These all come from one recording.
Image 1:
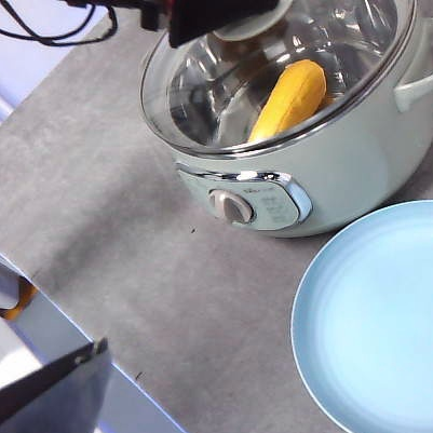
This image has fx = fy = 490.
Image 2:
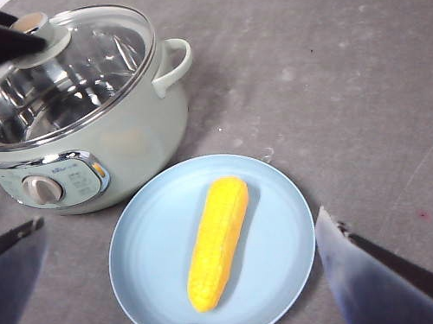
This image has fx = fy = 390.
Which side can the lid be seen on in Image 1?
right
